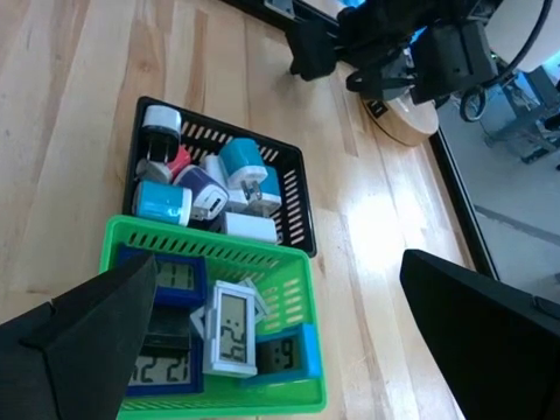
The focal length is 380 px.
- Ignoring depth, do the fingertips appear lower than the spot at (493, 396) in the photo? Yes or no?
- No.
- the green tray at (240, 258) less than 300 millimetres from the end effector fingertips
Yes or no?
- yes
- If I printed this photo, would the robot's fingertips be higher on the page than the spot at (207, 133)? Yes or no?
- No.
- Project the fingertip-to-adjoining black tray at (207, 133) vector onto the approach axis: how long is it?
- About 237 millimetres.
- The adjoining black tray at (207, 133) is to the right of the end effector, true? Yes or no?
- no
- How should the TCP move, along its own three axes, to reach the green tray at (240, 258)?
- Left 20 millimetres, down 80 millimetres and forward 159 millimetres.
